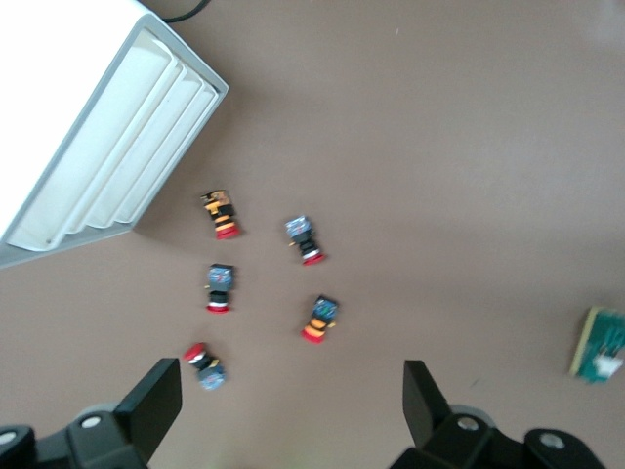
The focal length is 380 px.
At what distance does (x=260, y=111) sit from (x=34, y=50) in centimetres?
31.6

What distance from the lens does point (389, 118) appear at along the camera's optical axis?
1.951ft

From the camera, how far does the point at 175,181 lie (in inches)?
24.12

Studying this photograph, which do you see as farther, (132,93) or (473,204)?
(473,204)

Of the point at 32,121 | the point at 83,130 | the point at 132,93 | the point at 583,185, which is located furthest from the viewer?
the point at 583,185

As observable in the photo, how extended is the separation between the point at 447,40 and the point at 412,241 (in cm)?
31.6

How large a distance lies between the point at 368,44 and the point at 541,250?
1.432ft

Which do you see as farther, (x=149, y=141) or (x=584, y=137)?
(x=584, y=137)

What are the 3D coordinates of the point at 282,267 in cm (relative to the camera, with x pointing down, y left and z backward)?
(4.8, 5.5, -63.4)

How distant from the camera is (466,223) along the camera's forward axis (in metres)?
0.620

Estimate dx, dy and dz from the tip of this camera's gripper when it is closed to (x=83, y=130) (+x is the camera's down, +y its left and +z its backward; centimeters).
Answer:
(-16.2, 20.4, -18.3)

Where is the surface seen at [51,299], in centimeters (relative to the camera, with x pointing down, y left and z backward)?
(10.5, 45.6, -64.7)

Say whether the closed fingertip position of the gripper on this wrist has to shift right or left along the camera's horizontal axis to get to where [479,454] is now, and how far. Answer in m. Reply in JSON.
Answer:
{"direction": "right", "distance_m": 0.051}

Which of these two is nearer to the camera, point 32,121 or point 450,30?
point 32,121

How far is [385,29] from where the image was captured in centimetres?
57.3

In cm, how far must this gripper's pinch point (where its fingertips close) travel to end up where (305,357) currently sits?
51.6

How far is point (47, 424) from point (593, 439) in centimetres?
99.1

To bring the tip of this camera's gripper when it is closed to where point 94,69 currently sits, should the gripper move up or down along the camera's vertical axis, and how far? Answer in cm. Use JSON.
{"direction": "up", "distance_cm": 20.6}

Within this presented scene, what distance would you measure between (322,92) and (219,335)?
439 millimetres

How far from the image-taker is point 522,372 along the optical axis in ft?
2.170

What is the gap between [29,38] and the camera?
32.0cm

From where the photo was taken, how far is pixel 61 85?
321 mm

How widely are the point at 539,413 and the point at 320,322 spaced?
1.426 feet

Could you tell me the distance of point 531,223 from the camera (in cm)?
62.0

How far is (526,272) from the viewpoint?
63.2cm

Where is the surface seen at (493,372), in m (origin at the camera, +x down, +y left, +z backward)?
(0.236, -0.313, -0.661)

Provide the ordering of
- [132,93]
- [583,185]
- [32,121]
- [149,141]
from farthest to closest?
[583,185]
[149,141]
[132,93]
[32,121]
